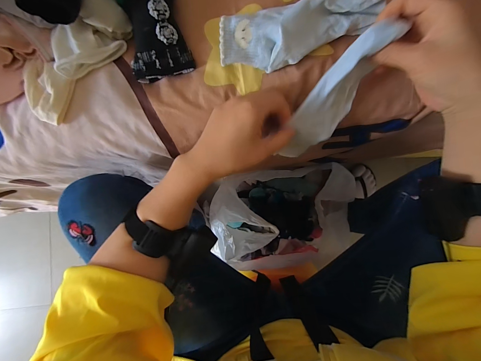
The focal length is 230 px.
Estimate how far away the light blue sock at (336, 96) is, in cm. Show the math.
Opposite edges: (391, 19), (288, 157)
Actual size ≈ 20.6 cm
Size in the image = √((391 - 288)² + (157 - 19)²) = 172 px
Distance = focal length × actual size / size in the image = 230 × 20.6 / 172 = 27.5 cm
